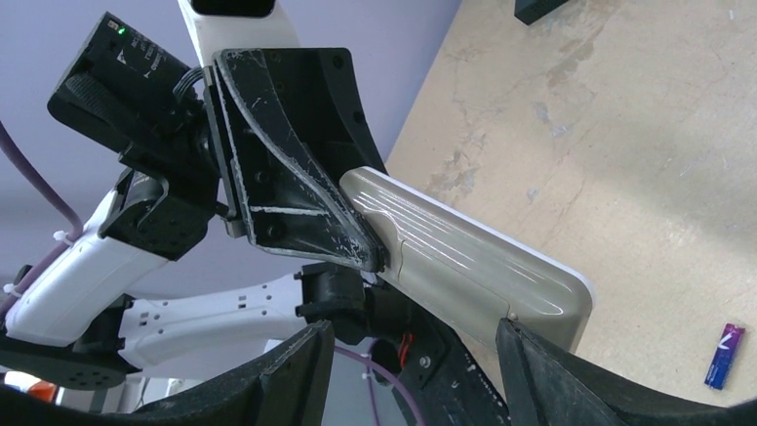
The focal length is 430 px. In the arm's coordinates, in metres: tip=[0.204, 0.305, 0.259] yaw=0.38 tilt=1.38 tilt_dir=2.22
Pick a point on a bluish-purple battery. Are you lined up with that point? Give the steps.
Bluish-purple battery: pixel (734, 332)
Going straight down, the gripper lands at: (475, 326)
Offset right in the image: about 0.019 m
Offset up in the image: about 0.019 m
Image right, in the arm's axes = (cos(yaw), sin(yaw)) = (cos(0.38), sin(0.38)) = (0.929, 0.371)
Image up, in the arm's axes = (-sin(yaw), cos(yaw)) = (-0.371, 0.929)
Move = offset right * image right + offset up * image up = 0.019 * (0.929, 0.371) + 0.019 * (-0.371, 0.929) = (0.011, 0.025) m
New position = tip + move = (0.204, 0.305) + (0.011, 0.025) = (0.215, 0.330) m
Distance to move = sqrt(0.011^2 + 0.025^2) = 0.027 m
Lined up (within 0.02 m)? 0.027 >= 0.02, so no
